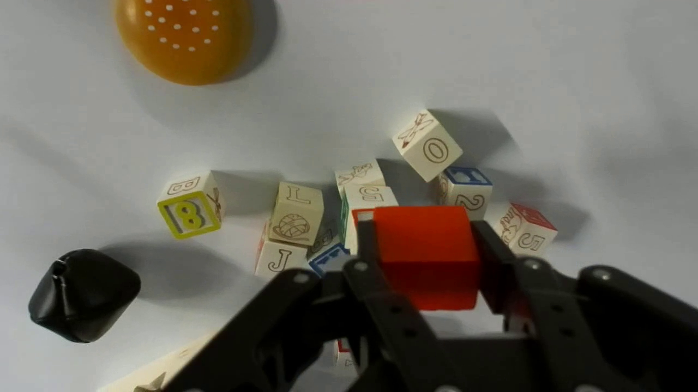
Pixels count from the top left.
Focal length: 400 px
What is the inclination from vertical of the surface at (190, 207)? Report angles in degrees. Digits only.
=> 88
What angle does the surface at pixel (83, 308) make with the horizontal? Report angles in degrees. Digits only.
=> 39
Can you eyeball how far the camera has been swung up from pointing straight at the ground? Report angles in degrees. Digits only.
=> 30
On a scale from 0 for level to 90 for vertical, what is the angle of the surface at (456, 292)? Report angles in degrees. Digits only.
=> 8
